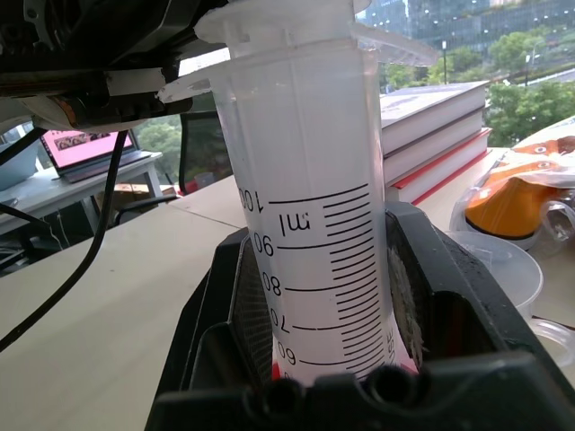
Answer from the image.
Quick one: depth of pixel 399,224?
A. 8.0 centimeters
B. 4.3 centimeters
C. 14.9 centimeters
A. 8.0 centimeters
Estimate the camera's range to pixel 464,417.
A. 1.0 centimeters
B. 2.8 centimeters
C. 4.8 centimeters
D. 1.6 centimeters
C. 4.8 centimeters
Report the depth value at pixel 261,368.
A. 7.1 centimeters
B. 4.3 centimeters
A. 7.1 centimeters
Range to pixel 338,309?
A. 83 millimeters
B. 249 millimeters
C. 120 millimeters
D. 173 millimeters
A. 83 millimeters
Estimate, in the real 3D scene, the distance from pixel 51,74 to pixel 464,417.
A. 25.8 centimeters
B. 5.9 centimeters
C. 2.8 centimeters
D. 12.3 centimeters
D. 12.3 centimeters
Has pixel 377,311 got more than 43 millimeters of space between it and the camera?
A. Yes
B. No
A. Yes
